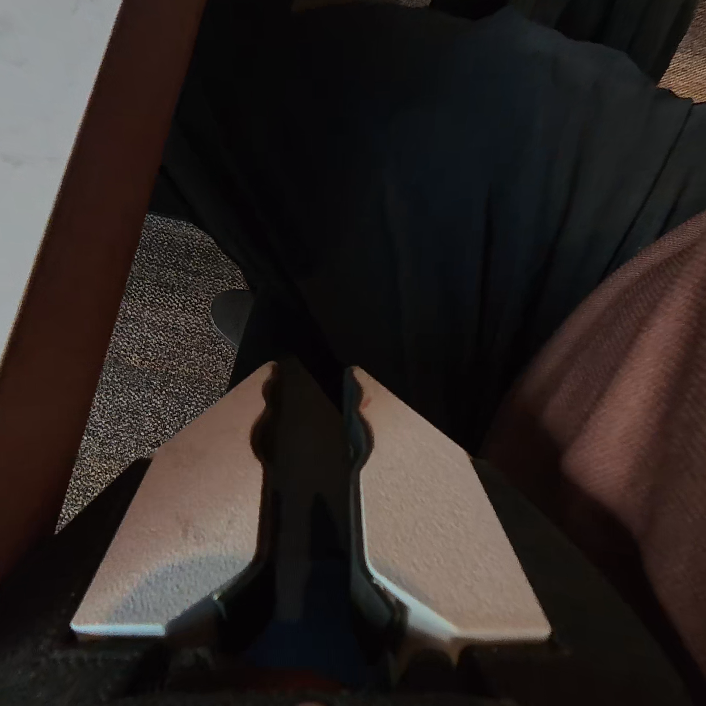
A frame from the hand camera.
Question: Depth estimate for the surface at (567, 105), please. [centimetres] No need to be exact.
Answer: about 22 centimetres

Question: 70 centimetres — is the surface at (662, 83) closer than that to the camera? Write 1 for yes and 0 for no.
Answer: 0

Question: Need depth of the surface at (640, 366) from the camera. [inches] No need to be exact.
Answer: about 5 inches

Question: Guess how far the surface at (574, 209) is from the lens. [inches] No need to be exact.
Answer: about 8 inches

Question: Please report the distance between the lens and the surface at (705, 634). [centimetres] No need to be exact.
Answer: about 8 centimetres

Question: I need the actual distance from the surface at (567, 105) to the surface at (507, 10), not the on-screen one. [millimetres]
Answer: about 65 millimetres

